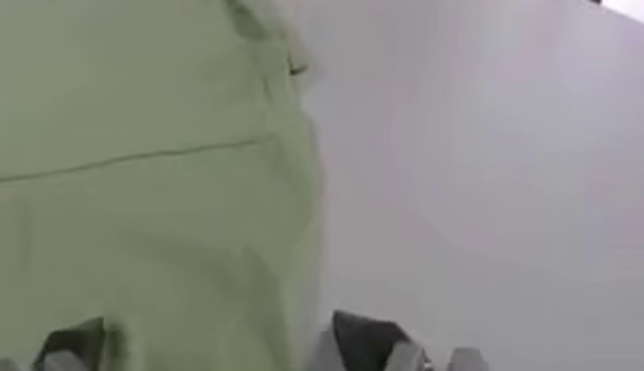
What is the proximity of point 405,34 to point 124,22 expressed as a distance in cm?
20.6

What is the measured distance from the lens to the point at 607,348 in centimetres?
22.8

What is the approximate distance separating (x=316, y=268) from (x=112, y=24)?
31.6cm

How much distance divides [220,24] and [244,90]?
4.91 inches

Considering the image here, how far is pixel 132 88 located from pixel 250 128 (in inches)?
3.52

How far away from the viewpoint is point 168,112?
1.150ft

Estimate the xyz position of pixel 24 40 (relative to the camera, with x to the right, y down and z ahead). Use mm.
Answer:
(-211, -104, 444)

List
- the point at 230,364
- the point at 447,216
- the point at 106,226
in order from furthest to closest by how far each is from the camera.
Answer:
the point at 447,216, the point at 106,226, the point at 230,364

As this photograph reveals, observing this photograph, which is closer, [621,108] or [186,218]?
[186,218]

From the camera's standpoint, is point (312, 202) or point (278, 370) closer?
point (278, 370)

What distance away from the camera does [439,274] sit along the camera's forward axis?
0.253 metres

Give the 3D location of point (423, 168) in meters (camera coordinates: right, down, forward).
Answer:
(0.045, -0.008, 0.320)

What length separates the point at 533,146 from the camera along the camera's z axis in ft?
1.134

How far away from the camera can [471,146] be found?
1.124 ft

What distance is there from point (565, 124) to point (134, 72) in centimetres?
24.5

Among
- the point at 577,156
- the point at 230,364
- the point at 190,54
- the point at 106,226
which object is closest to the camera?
the point at 230,364

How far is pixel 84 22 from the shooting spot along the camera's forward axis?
481mm

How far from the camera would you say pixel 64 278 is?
0.746 feet

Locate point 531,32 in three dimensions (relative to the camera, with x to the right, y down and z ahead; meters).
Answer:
(0.141, -0.105, 0.488)

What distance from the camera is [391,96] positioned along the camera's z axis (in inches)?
15.35

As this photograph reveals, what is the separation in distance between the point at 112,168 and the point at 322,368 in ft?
0.482

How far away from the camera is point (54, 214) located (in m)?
0.260

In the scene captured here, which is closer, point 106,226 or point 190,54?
point 106,226
